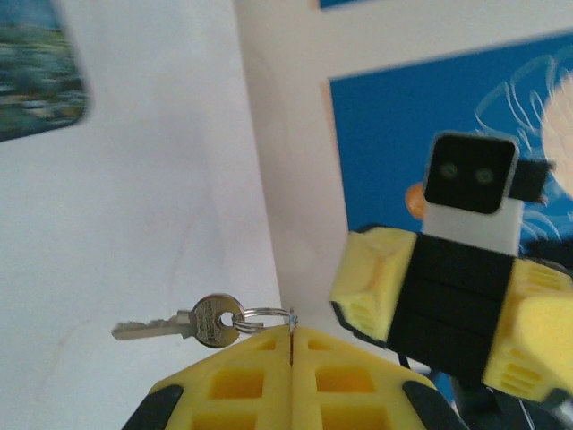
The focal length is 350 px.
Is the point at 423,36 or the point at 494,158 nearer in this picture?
the point at 494,158

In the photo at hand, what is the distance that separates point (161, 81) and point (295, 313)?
1.633 ft

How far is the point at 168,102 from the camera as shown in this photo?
33.2 cm

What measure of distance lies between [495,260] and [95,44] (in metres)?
0.290

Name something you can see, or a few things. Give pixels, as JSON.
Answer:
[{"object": "key", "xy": [179, 326]}]

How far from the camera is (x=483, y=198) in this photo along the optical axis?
0.188 meters

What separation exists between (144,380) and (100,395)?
1.68 inches

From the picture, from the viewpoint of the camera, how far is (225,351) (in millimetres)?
77

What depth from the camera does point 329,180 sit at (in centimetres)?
62.7

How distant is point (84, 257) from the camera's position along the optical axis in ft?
0.717

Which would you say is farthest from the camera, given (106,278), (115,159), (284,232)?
(284,232)

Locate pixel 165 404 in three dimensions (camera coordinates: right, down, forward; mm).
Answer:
(-20, 32, 58)

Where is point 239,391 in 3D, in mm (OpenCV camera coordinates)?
(-10, 37, 72)

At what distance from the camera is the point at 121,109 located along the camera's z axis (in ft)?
0.877

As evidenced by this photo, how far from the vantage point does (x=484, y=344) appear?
16.9 cm

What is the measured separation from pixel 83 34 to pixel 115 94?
0.138 feet

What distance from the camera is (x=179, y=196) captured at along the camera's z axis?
333 mm

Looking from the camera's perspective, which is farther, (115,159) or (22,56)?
(115,159)
